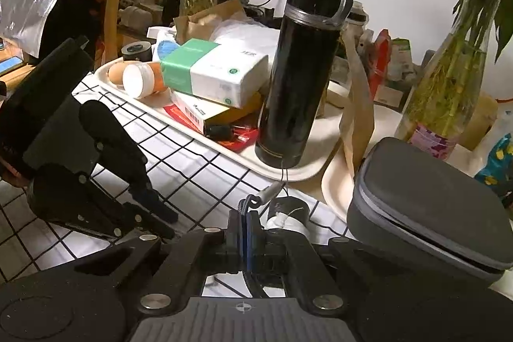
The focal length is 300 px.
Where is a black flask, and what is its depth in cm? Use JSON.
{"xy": [302, 66], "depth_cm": 29.1}
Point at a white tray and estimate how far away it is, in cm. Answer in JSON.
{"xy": [207, 145], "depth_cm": 39.4}
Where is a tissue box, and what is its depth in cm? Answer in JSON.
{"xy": [213, 70], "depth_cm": 37.6}
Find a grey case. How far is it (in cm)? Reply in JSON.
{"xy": [427, 216], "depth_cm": 23.4}
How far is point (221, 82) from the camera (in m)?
0.372
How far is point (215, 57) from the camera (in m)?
0.399
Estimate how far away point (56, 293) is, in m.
0.052
